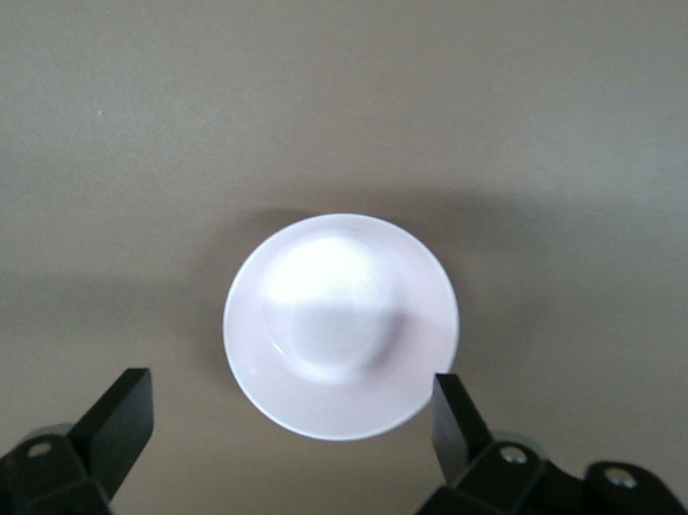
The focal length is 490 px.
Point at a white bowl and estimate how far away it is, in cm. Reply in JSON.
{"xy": [342, 316], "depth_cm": 28.6}
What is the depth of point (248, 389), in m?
0.252
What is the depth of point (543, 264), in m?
0.295
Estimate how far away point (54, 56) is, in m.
0.268
